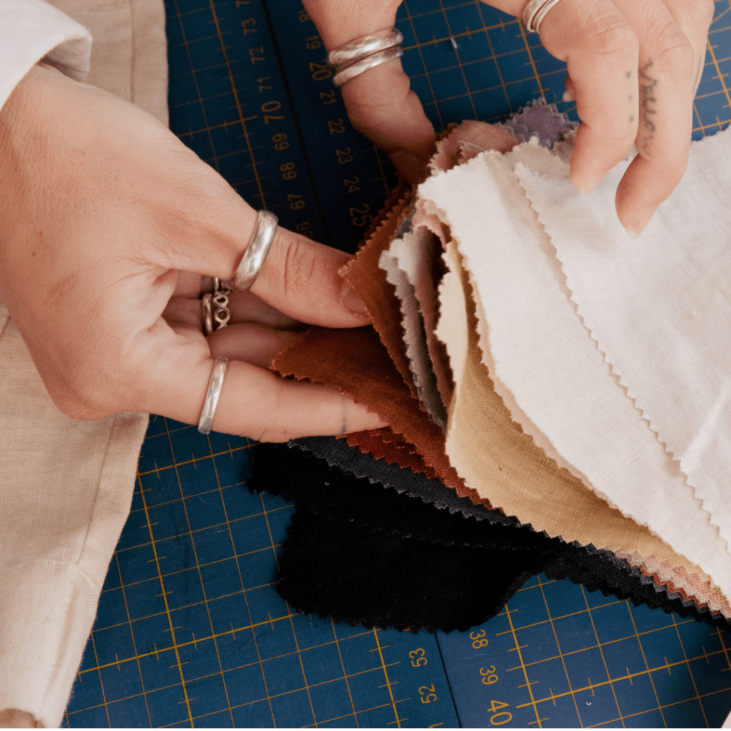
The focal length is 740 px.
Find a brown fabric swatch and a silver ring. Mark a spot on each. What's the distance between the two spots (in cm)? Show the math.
Brown fabric swatch: at (370, 388), depth ~ 19.0 cm
Silver ring: at (254, 252), depth ~ 18.2 cm
Gap across the image ~ 4.4 cm
Depth gap = 19.0 - 18.2 = 0.8 cm
Distance = sqrt(gap across the image**2 + depth gap**2) = sqrt(4.4**2 + 0.8**2) = 4.5 cm
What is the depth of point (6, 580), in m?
0.203
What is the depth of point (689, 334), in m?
0.189
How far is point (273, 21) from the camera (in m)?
0.248
